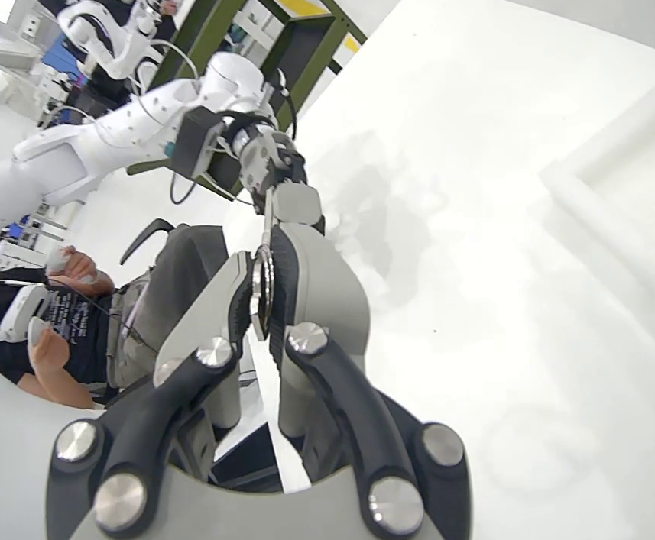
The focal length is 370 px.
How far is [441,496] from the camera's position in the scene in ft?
0.225

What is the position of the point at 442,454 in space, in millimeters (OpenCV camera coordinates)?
(22, 36, 74)

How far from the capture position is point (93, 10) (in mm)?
1584

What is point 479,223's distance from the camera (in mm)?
420

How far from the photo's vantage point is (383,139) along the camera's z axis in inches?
22.01

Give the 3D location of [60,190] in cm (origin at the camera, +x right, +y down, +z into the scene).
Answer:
(-39.7, -11.7, 48.3)

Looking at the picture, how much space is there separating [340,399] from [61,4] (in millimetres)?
2460

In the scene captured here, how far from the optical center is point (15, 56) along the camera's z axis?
4071mm

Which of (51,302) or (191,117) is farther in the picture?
(51,302)

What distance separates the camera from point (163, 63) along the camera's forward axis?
1.060 m

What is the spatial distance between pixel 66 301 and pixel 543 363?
1031mm

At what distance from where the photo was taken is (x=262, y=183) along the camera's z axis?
0.404 metres

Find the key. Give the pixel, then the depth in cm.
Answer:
[263, 295], 11.3 cm

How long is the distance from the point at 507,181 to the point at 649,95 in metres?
0.137

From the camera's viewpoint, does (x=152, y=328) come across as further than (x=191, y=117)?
Yes

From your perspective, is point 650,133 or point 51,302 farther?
point 51,302

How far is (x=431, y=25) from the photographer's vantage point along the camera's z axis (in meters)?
0.570

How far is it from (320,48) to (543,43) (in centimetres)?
72.9
